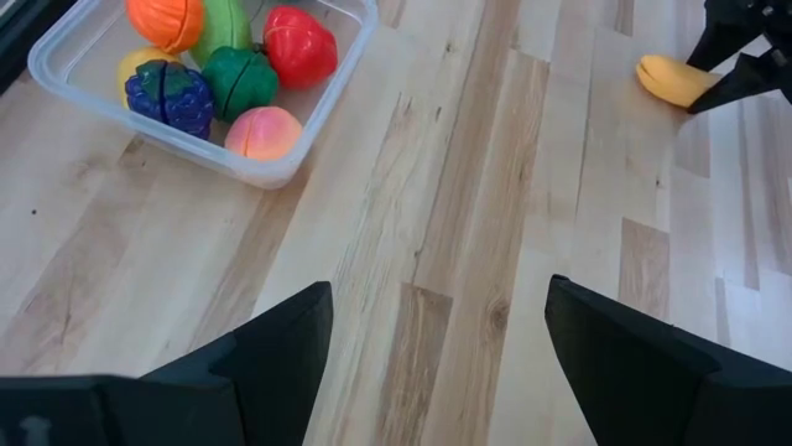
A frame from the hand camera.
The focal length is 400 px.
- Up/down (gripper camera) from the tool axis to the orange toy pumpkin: up
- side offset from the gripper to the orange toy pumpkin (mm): left by 162
